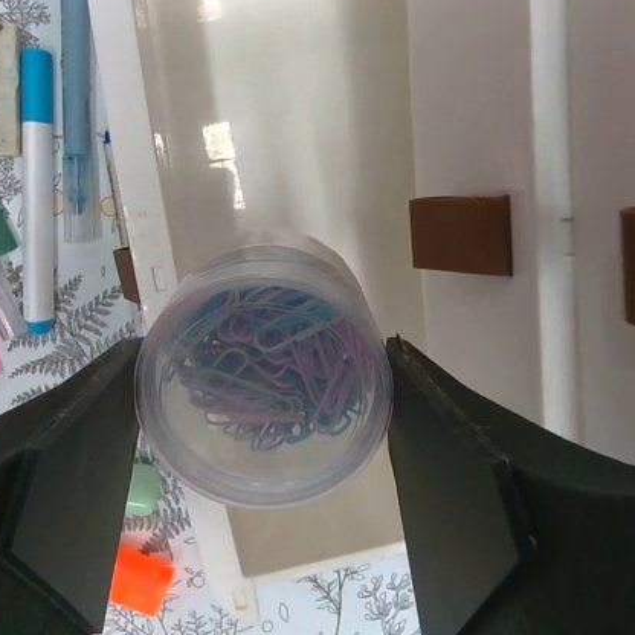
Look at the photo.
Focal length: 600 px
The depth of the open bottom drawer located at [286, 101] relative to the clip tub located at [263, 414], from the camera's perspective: farther.
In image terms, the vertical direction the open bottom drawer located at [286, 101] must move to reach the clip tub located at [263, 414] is down.
